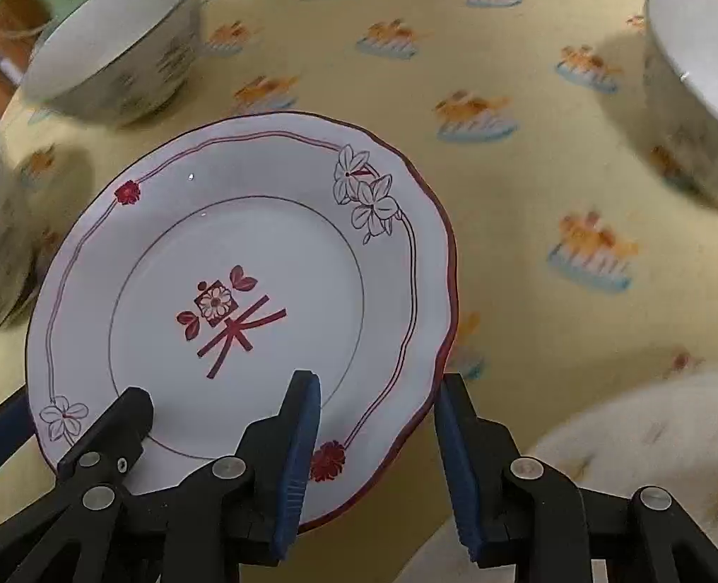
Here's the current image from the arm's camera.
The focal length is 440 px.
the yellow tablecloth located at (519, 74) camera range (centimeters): 20.1
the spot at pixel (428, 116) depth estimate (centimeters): 20.0
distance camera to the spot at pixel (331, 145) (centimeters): 16.1
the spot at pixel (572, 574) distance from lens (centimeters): 5.0
